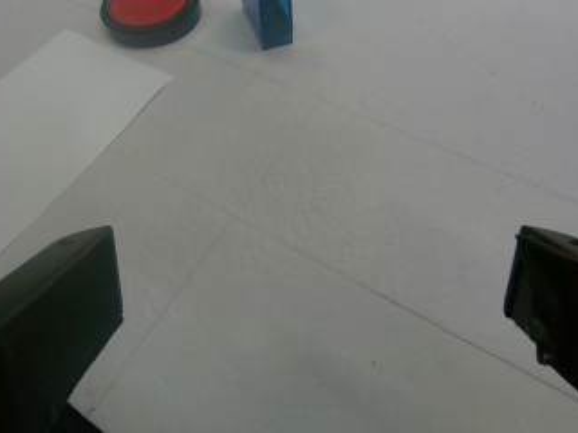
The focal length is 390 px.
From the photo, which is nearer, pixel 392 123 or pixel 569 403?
pixel 569 403

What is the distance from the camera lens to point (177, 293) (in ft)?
0.596

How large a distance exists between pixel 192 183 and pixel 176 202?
0.014m

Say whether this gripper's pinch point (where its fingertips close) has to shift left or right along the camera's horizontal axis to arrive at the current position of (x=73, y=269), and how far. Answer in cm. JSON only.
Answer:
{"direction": "left", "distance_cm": 4.5}

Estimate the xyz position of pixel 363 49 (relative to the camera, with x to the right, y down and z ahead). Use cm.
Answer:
(4.8, -10.8, 25.5)

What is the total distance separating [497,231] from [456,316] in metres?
0.049

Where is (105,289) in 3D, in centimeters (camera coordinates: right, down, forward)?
(-3.9, 1.6, 8.3)

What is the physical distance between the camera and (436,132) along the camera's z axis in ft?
0.726

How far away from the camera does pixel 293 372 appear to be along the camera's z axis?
0.164 m

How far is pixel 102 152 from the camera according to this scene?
222 millimetres

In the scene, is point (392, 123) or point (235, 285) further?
point (392, 123)

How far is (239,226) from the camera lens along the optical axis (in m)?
0.197

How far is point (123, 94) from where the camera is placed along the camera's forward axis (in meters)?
0.243

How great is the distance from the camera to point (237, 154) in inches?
8.59

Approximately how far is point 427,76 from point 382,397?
0.607 feet

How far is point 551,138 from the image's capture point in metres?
0.218

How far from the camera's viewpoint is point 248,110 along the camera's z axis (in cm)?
23.3

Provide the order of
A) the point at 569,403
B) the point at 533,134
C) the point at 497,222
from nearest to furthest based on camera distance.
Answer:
the point at 569,403 → the point at 497,222 → the point at 533,134

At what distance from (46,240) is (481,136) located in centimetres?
23.9

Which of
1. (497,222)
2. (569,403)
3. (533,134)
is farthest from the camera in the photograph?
(533,134)

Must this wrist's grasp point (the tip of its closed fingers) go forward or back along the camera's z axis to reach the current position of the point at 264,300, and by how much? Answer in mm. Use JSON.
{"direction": "forward", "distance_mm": 66}

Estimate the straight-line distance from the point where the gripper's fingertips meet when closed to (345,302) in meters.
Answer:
0.075

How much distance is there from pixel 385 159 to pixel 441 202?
3.7cm

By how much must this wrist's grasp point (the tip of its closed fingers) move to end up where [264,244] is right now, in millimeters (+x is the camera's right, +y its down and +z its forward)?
(-17, 7, 80)

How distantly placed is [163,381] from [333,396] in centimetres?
7.1

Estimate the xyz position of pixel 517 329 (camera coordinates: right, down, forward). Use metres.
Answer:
(0.097, 0.048, 0.169)

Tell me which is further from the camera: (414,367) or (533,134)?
(533,134)
